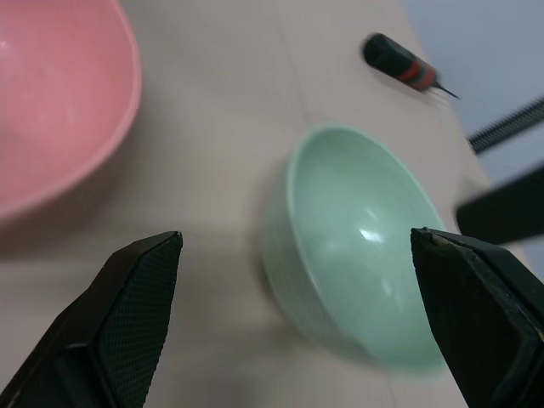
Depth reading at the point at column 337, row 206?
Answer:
9.2 in
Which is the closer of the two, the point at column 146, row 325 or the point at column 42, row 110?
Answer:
the point at column 146, row 325
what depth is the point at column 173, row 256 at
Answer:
3.7 in
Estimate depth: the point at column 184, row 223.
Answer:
6.9 in
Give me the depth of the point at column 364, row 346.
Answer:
5.3 in
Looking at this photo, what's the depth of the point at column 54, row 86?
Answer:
6.2 in
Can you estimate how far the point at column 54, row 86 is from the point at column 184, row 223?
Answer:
3.5 in
